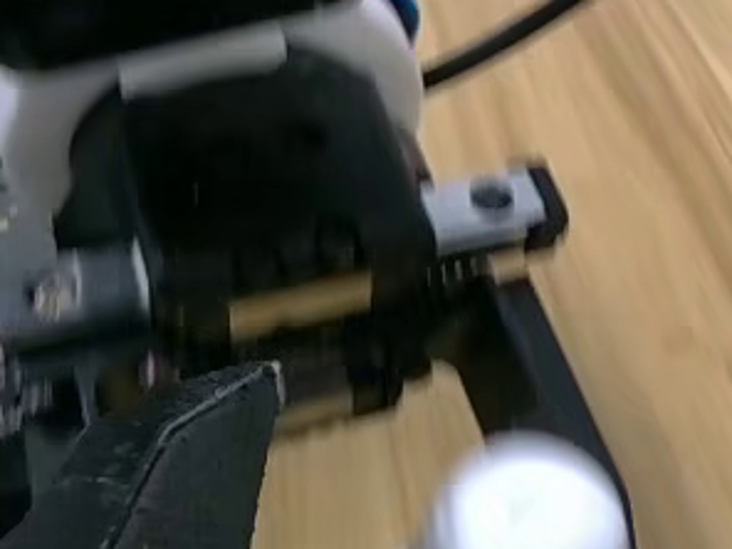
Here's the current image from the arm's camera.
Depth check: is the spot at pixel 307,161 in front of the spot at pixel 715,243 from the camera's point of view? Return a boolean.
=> true
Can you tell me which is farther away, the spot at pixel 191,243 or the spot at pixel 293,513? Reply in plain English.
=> Of the spot at pixel 191,243 and the spot at pixel 293,513, the one farther from the camera is the spot at pixel 293,513.
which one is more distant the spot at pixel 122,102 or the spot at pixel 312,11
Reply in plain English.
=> For the spot at pixel 122,102 versus the spot at pixel 312,11, the deeper object is the spot at pixel 122,102.
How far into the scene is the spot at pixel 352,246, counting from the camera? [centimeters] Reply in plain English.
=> From the lens, the spot at pixel 352,246 is about 12.6 centimeters away.
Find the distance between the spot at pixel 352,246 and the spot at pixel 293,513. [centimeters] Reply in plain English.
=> The spot at pixel 352,246 and the spot at pixel 293,513 sit about 18.4 centimeters from each other.
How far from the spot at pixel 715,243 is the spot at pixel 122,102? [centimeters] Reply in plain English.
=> The actual distance between the spot at pixel 122,102 and the spot at pixel 715,243 is close to 26.4 centimeters.
